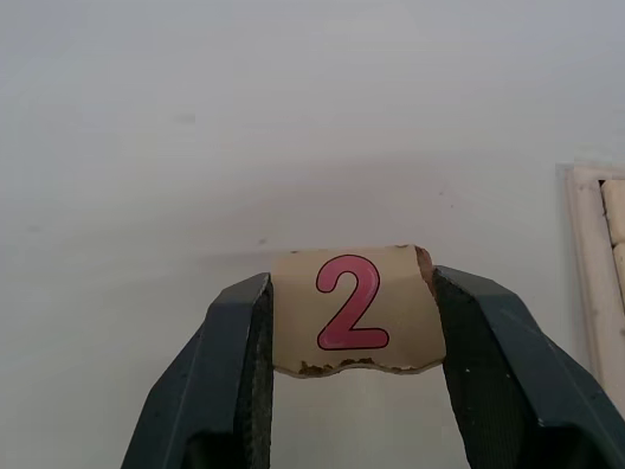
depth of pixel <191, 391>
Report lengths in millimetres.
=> Around 62 mm.
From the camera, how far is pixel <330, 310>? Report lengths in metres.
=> Roughly 0.095 m from the viewpoint.
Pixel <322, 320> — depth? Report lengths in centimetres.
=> 9.4 cm, roughly.
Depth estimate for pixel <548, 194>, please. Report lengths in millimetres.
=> Estimated at 155 mm.
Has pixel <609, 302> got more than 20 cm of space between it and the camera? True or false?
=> false
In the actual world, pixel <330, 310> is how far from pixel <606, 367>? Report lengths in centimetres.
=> That's roughly 7.7 cm.
